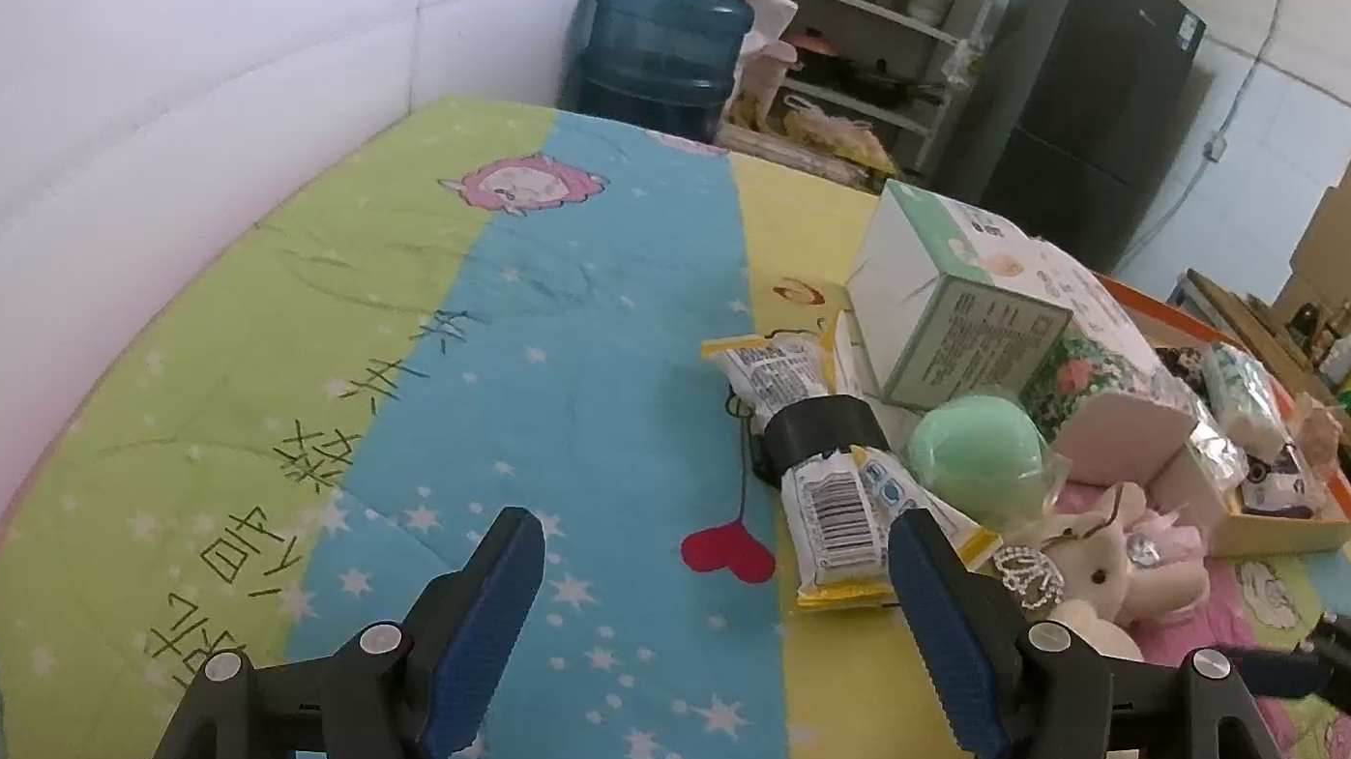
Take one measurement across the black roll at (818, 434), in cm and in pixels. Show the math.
Physical size ~ 4.1 cm
Endpoints: (753, 455), (875, 416)
Size in pixels = sqrt((875 - 753)**2 + (455 - 416)**2) = 128 px
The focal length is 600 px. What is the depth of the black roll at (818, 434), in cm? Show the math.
Distance = focal length * physical size / size in pixels = 600 * 4.1 / 128 = 19.2 cm
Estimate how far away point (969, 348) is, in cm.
22.0
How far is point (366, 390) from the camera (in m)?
0.17
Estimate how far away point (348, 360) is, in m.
0.18
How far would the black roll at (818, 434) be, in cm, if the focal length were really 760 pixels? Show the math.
Distance = focal length * physical size / size in pixels = 760 * 4.1 / 128 = 24.3 cm
